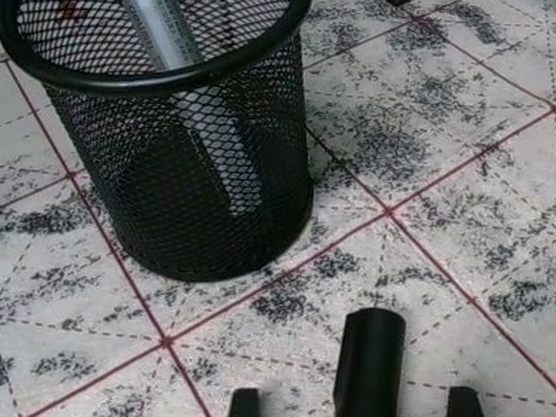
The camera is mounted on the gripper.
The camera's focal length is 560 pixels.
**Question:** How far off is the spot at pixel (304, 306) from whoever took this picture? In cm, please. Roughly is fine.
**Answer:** 21 cm.

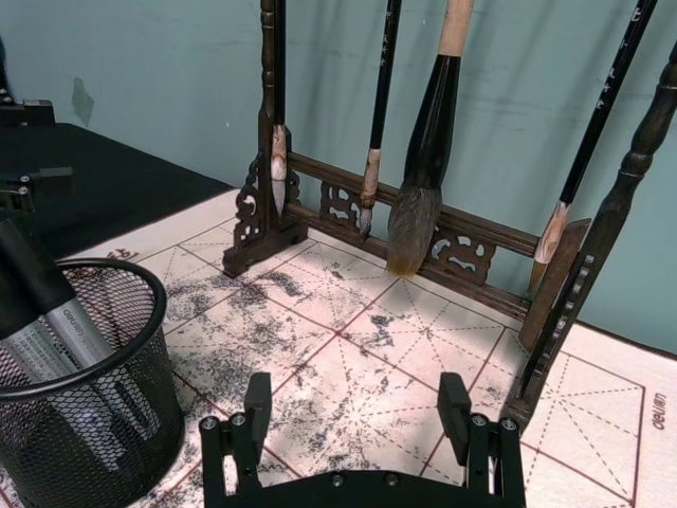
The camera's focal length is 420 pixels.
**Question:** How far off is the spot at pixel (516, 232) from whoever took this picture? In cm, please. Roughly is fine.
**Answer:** 26 cm.

